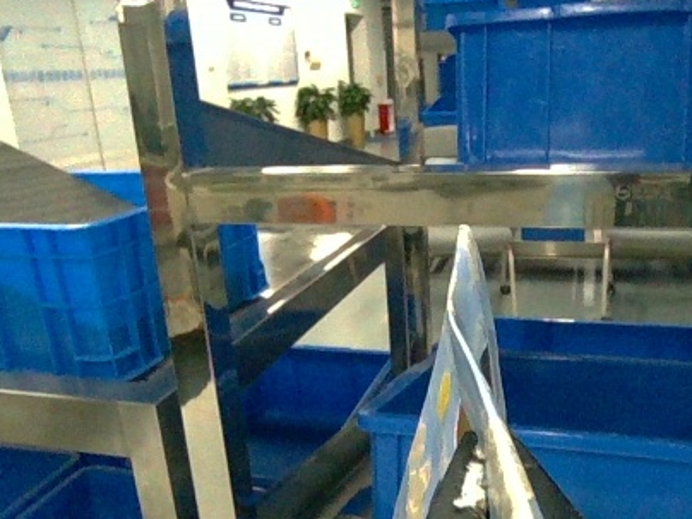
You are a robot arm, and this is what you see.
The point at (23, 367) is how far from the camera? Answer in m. about 0.752 m
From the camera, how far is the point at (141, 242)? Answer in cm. about 74.1 cm
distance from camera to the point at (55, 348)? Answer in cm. about 72.6 cm
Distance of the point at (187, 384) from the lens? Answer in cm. about 61.0 cm
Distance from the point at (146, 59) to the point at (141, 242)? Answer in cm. about 24.6 cm
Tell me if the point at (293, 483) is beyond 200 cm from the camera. no
